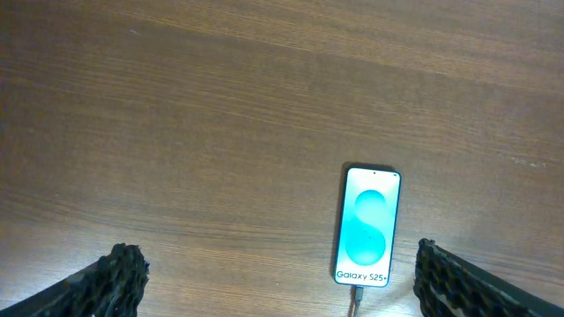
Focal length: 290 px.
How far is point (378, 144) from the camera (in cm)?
39.1
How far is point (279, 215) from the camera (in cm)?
38.2
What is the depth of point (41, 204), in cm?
35.9
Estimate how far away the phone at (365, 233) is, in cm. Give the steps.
Actual size ≈ 16.1 cm
Opposite edges: (359, 285), (374, 166)
Size in the image = √((374 - 359)² + (285 - 166)²) = 120 px
Distance = focal length · actual size / size in the image = 290 · 16.1 / 120 = 38.9 cm
